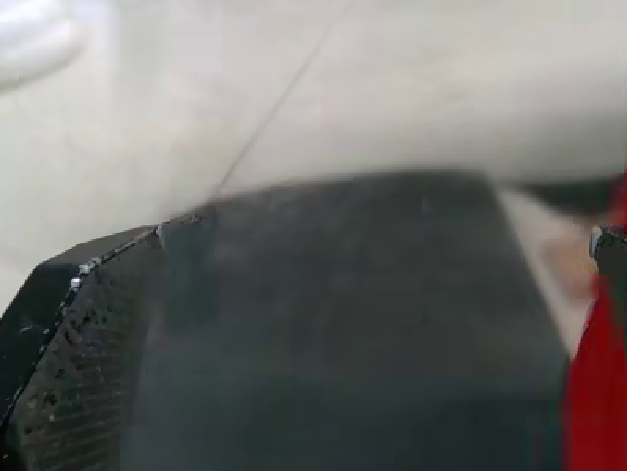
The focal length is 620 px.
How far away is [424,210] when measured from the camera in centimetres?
22.4

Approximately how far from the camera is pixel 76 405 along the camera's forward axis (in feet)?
0.23

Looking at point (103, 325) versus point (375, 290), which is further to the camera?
point (375, 290)

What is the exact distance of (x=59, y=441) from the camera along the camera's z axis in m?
0.07

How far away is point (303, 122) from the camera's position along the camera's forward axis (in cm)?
31.7

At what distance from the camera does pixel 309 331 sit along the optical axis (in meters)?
0.19

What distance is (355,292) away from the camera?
0.20m

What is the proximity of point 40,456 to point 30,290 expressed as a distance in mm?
19

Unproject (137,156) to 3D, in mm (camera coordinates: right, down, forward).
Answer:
(-92, -41, 323)

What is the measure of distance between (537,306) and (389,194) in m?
0.08

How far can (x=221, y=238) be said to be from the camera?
239mm

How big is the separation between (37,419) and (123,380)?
21 millimetres

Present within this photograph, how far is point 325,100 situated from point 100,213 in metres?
0.13

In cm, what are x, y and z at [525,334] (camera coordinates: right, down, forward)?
(5.8, 2.7, 16.9)

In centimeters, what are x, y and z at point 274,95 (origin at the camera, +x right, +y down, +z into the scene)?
(-2.2, -8.1, 35.1)

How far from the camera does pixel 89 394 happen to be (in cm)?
7.2

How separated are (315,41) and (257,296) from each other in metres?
0.26

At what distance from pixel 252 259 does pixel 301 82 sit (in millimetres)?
169

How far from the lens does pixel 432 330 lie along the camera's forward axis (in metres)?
0.18
